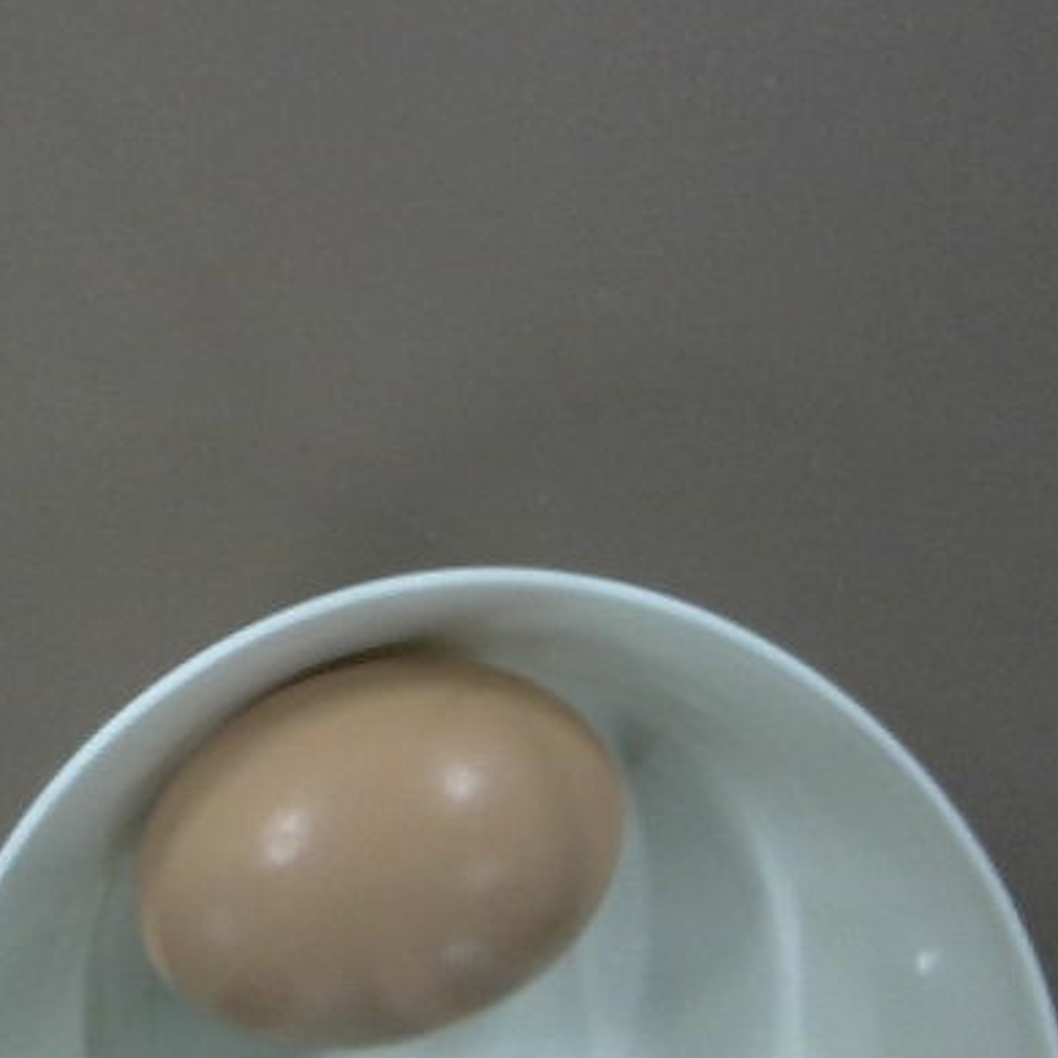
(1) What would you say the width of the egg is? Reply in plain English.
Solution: About 4.2 cm across.
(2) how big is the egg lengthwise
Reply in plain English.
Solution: Maybe 6.0 cm.
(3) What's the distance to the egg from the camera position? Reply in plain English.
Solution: The camera is 13.9 cm from the egg.
